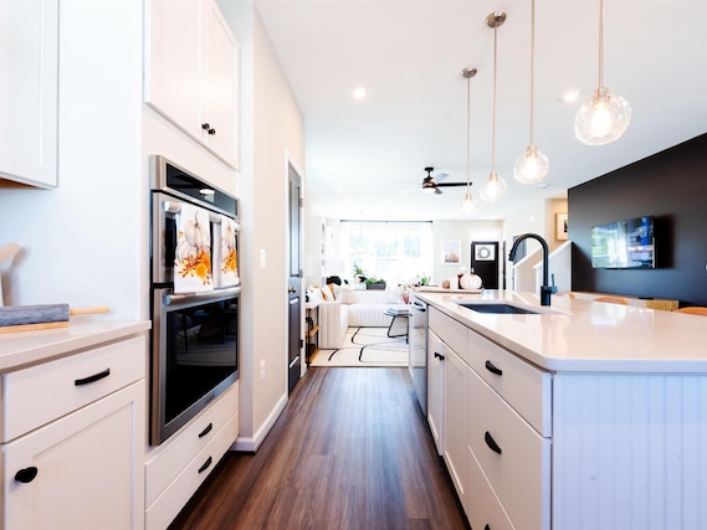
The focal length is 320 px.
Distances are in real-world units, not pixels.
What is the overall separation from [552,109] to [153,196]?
3452mm

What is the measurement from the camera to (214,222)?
148cm

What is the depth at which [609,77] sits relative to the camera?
8.17 feet

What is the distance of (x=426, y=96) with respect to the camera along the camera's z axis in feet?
9.30

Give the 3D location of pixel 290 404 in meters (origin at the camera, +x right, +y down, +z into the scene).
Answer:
(-0.50, 1.10, 2.54)

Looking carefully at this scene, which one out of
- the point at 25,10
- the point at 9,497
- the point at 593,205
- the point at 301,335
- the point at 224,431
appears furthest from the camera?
the point at 593,205

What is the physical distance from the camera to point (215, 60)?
159 centimetres

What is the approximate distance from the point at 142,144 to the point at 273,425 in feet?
6.08

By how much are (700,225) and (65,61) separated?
5484 mm

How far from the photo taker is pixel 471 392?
4.03ft

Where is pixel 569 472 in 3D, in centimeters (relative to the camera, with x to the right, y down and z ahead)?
(46, 44, 69)

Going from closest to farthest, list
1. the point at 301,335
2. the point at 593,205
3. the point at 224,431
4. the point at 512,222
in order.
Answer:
the point at 224,431, the point at 301,335, the point at 593,205, the point at 512,222

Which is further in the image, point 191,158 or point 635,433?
point 191,158

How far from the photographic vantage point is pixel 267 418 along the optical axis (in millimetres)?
2075

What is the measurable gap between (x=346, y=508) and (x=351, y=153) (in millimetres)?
3831

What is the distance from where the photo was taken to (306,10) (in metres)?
1.88

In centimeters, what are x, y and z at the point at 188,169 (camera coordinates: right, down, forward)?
(-71, -41, 138)

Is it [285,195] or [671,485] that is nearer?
[671,485]

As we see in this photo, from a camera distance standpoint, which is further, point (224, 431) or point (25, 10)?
point (224, 431)

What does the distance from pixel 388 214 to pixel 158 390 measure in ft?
26.5

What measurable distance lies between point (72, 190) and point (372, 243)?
8986 mm

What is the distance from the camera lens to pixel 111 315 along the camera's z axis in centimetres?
111

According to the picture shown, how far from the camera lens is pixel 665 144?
3.86 m
